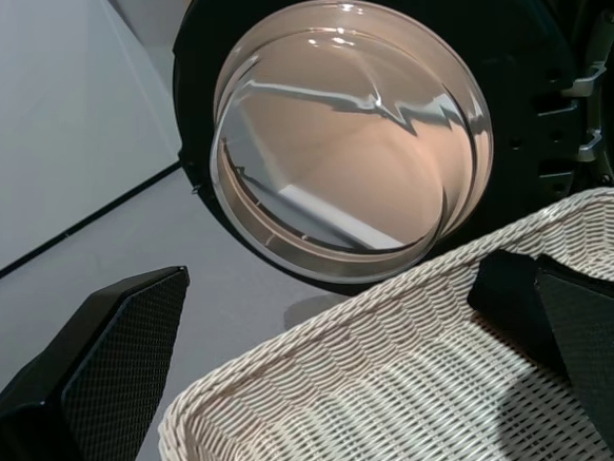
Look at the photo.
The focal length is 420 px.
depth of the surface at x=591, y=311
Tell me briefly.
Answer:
From where the picture was taken, the surface at x=591, y=311 is about 85mm away.
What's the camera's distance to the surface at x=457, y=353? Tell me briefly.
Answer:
Looking through the camera, the surface at x=457, y=353 is about 323mm away.
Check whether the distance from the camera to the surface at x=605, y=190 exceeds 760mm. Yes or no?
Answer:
No
